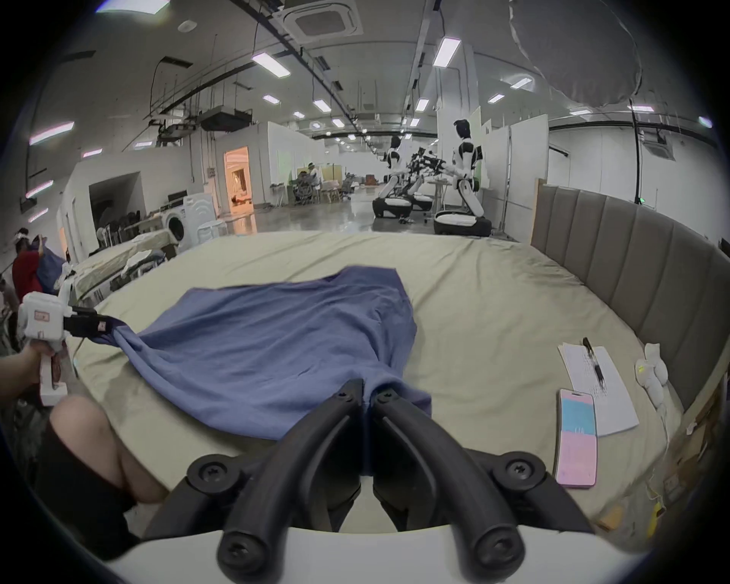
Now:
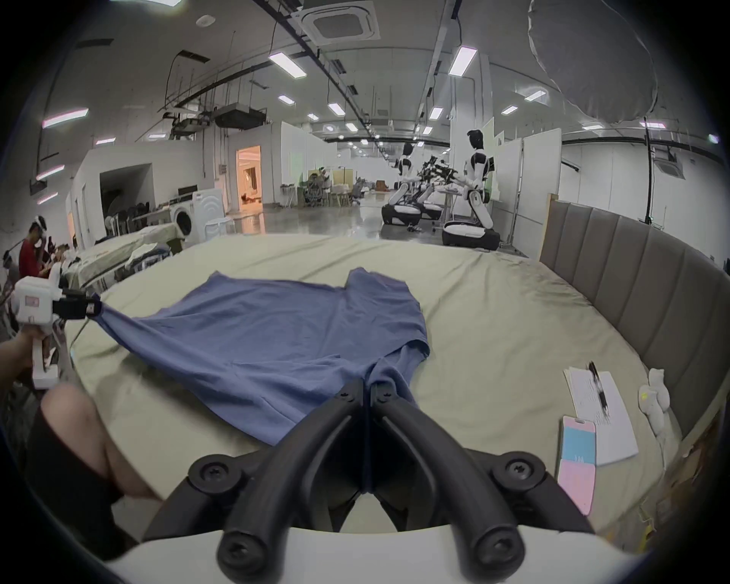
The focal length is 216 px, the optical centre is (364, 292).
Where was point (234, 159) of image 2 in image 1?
[222, 162]
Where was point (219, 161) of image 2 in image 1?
[207, 164]
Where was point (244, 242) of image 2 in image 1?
[236, 243]
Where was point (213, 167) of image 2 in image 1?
[201, 171]
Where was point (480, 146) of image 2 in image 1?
[467, 135]
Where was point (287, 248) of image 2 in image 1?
[281, 245]
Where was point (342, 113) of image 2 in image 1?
[328, 109]
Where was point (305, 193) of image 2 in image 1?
[295, 191]
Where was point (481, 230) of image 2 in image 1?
[473, 219]
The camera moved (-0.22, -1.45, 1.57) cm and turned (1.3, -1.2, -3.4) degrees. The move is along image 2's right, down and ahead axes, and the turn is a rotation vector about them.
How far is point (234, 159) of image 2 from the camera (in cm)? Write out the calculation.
Same point in image 1: (222, 162)
Lens distortion: too large to triangulate
Depth by eye ≈ 603.0 cm
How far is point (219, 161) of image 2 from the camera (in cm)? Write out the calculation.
Same point in image 1: (207, 164)
Lens distortion: too large to triangulate
Depth by eye ≈ 563.8 cm
